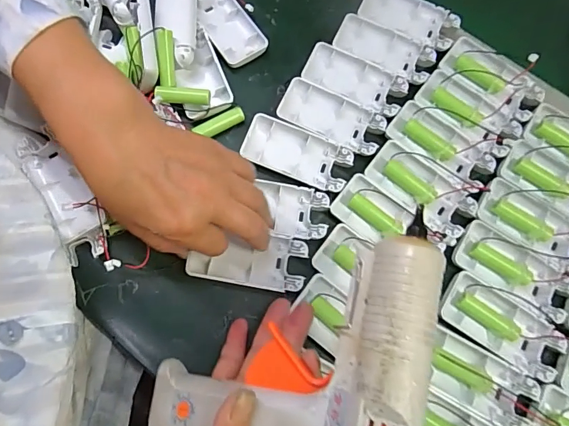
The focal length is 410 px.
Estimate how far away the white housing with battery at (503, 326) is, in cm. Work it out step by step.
Edge pixels: (446, 289), (557, 359)
True span ≈ 10.6 cm
Span in pixels = sqrt((557 - 446)^2 + (359 - 289)^2) = 131 px
Depth = focal length * true span / span in pixels = 410 * 10.6 / 131 = 33.2 cm
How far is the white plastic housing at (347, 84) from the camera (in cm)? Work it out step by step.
Edge pixels: (312, 51), (406, 94)
True span ≈ 10.0 cm
Span in pixels = sqrt((406 - 312)^2 + (94 - 51)^2) = 103 px
Depth = focal length * true span / span in pixels = 410 * 10.0 / 103 = 39.8 cm
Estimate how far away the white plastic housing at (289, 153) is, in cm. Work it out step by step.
Edge pixels: (243, 139), (346, 181)
True span ≈ 9.9 cm
Span in pixels = sqrt((346 - 243)^2 + (181 - 139)^2) = 111 px
Depth = focal length * true span / span in pixels = 410 * 9.9 / 111 = 36.6 cm
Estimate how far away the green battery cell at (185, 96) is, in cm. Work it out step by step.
Edge pixels: (153, 93), (210, 98)
True span ≈ 5.2 cm
Span in pixels = sqrt((210 - 153)^2 + (98 - 93)^2) = 57 px
Depth = focal length * true span / span in pixels = 410 * 5.2 / 57 = 37.4 cm
